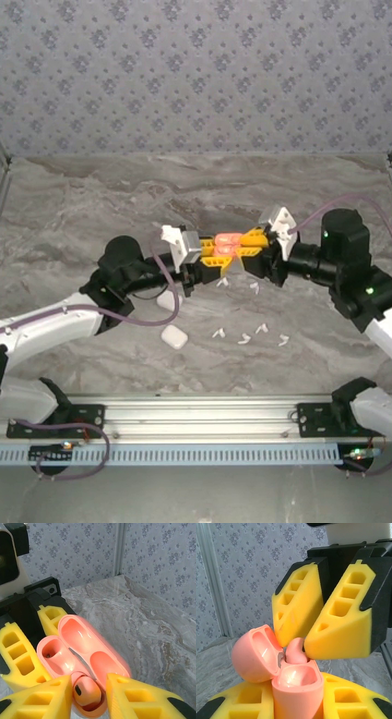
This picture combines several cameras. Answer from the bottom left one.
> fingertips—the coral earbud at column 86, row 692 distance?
~0.5 inches
